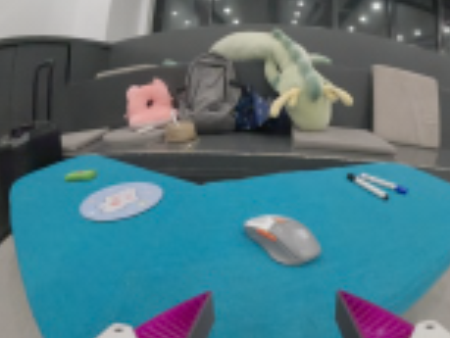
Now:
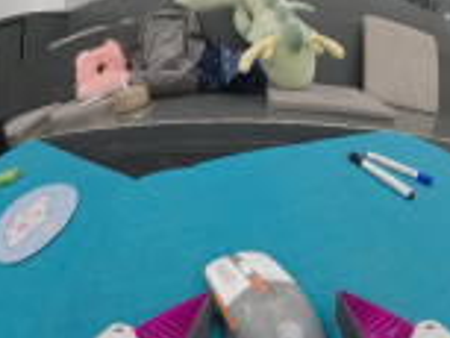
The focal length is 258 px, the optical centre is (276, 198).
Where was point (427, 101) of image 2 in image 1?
[429, 137]
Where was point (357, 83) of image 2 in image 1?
[368, 125]
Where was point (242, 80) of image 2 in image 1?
[272, 124]
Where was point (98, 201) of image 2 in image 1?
[178, 193]
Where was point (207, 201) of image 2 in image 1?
[253, 195]
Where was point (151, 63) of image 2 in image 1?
[196, 104]
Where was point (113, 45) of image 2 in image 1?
[160, 84]
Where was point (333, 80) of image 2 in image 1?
[347, 123]
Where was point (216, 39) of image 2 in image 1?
[249, 87]
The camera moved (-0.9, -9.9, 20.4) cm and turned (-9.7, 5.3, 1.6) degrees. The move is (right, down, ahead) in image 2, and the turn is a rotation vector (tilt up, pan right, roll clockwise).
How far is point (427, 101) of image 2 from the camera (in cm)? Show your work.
Same point in image 1: (429, 137)
Lens distortion: too large to triangulate
Estimated depth ≈ 112.9 cm
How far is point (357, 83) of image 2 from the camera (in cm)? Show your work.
Same point in image 1: (368, 125)
Lens distortion: too large to triangulate
Estimated depth ≈ 117.7 cm
